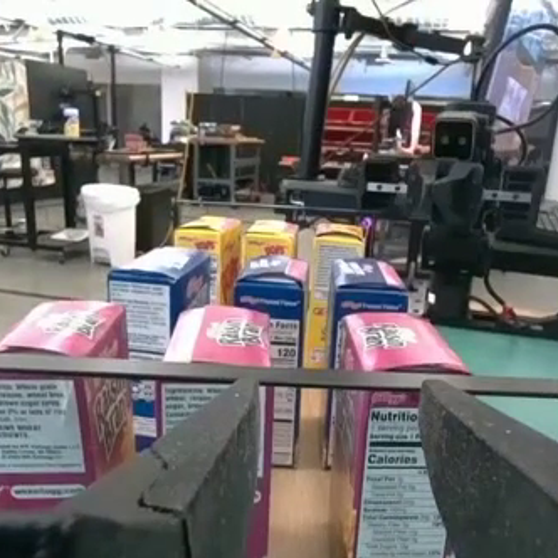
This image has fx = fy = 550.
Vertical direction from the gripper's centerline to the pink Raisin Bran box located at (x=54, y=422) in wrist view:
down
depth to the pink Raisin Bran box located at (x=54, y=422) (centimetres):
19.4
the blue cereal box located at (x=367, y=288) axial distance ahead of gripper (centimetres):
20.4
the pink Raisin Bran box located at (x=54, y=422) left/right of gripper:
left
the blue cereal box located at (x=367, y=288) left-right relation to gripper:
right
